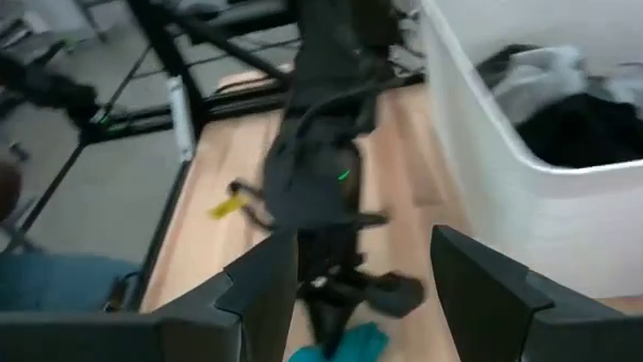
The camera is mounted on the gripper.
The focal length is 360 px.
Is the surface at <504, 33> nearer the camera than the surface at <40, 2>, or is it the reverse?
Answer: The surface at <504, 33>.
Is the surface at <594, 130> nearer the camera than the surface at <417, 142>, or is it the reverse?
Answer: The surface at <594, 130>.
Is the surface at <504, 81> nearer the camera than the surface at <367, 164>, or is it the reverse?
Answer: The surface at <504, 81>.
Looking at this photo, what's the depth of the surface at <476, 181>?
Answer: 356mm.
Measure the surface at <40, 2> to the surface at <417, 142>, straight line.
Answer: 4422mm.
